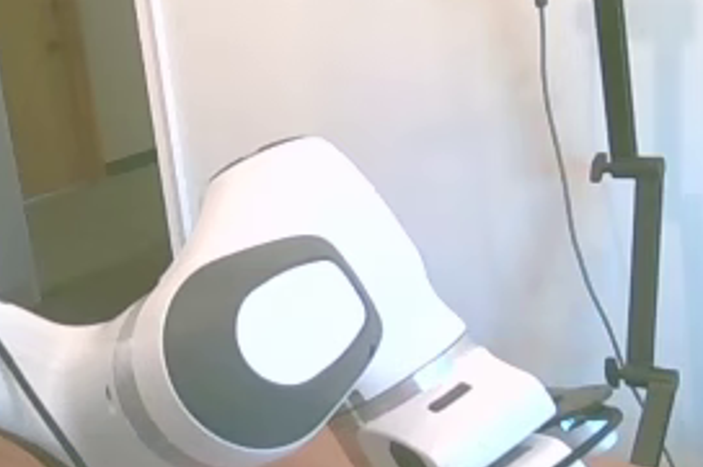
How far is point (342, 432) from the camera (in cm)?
49.3
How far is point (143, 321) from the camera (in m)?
0.433
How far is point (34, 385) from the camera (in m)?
0.495
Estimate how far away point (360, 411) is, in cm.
47.8
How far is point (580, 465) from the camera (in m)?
0.423
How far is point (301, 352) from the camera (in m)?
0.422
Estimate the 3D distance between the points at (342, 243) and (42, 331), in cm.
15.7
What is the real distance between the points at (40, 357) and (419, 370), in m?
0.185
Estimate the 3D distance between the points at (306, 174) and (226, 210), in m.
0.044
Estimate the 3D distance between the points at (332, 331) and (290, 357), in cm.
2.4
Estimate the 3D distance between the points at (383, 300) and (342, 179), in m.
0.062
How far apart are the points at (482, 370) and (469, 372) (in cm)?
0.6
